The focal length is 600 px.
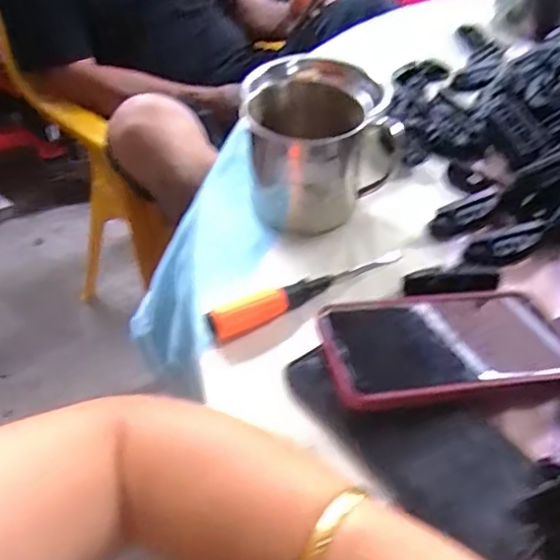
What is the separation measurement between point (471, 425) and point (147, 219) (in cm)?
101.7

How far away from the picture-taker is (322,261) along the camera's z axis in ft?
1.54

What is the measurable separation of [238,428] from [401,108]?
1.358 feet

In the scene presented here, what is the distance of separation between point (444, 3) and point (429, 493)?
73.9 cm

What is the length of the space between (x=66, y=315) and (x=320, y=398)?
123.2cm

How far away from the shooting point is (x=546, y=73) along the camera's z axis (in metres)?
0.58

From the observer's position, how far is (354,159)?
1.580ft

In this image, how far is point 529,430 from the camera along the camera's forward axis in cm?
35.5

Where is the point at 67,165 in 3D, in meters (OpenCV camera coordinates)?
(-0.646, -0.347, 1.810)

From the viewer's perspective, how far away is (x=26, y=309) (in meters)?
1.47

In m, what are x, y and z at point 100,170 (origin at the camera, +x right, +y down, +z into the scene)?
(-0.366, -0.223, 1.218)

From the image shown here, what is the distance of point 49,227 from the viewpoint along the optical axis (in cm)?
164.8

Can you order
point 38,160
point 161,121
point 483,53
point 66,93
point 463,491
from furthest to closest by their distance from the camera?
point 38,160
point 66,93
point 161,121
point 483,53
point 463,491

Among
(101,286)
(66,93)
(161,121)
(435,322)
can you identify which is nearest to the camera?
(435,322)

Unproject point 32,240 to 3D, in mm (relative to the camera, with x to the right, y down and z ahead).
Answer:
(-671, -106, 1618)

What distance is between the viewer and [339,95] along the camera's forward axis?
0.47 m

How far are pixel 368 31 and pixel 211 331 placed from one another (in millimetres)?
563

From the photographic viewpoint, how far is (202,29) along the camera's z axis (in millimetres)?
1174

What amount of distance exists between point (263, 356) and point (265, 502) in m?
0.14

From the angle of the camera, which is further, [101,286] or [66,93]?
[101,286]

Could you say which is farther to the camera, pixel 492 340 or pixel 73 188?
pixel 73 188

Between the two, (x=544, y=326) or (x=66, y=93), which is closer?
(x=544, y=326)

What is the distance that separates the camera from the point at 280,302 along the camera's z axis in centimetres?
41.1
